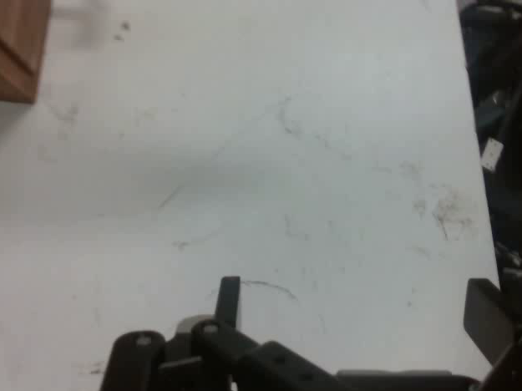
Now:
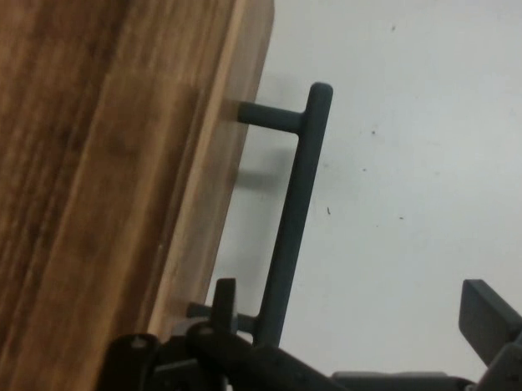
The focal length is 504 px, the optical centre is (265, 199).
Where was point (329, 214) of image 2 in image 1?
out of view
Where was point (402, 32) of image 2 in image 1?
out of view
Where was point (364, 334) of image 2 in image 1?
out of view
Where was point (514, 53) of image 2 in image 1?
out of view
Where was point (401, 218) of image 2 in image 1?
out of view
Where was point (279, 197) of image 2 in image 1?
out of view
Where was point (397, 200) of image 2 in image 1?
out of view
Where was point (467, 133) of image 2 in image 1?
out of view
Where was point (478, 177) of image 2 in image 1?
out of view
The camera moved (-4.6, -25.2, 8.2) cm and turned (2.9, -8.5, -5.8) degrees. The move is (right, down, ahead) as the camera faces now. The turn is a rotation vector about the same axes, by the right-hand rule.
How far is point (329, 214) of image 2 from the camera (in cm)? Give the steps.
In image 1: out of view, so can't triangulate
Depth by eye ≈ 37.0 cm
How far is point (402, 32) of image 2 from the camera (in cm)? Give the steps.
In image 1: out of view, so can't triangulate
Depth by eye ≈ 40.0 cm
